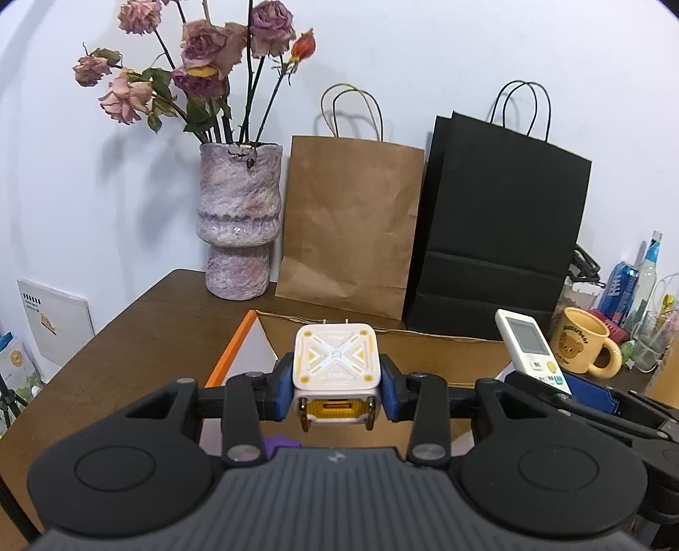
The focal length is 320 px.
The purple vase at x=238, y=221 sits 41.8 cm from the camera.
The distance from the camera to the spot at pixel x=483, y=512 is 4.0 cm.
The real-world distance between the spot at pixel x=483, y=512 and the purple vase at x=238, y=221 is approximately 43.0 cm.
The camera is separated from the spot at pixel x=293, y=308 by 48.4 cm.
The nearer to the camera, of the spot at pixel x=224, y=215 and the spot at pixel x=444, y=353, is the spot at pixel x=444, y=353.
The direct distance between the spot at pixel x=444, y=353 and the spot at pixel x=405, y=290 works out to 16.0 cm.
